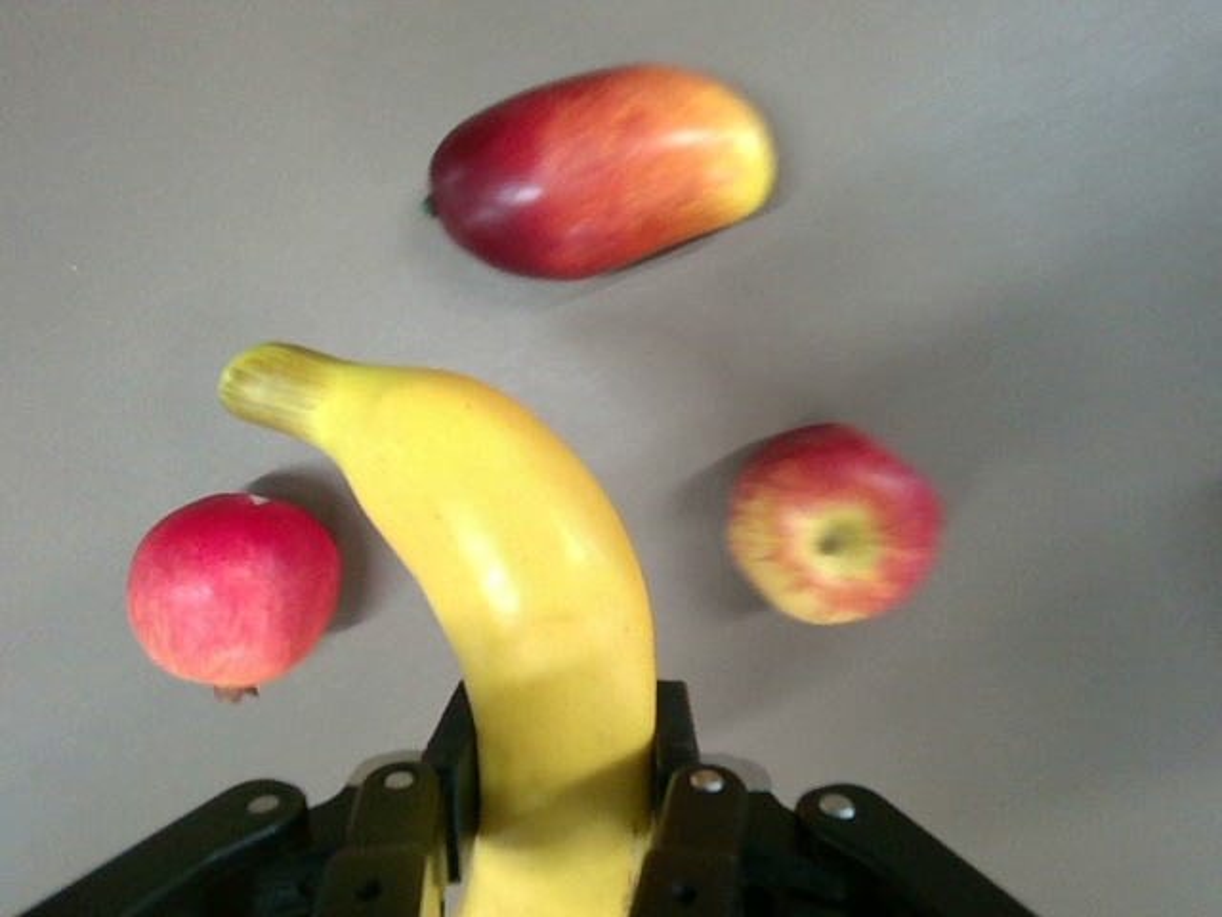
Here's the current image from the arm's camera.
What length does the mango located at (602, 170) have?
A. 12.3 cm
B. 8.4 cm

A. 12.3 cm

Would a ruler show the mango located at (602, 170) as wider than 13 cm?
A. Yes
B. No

B. No

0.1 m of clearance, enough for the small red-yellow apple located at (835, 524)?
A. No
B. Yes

B. Yes

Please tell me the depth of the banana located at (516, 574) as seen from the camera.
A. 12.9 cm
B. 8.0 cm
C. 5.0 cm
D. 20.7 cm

A. 12.9 cm

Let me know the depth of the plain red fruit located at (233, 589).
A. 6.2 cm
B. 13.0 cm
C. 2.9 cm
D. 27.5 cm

D. 27.5 cm

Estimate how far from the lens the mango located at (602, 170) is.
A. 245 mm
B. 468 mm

A. 245 mm

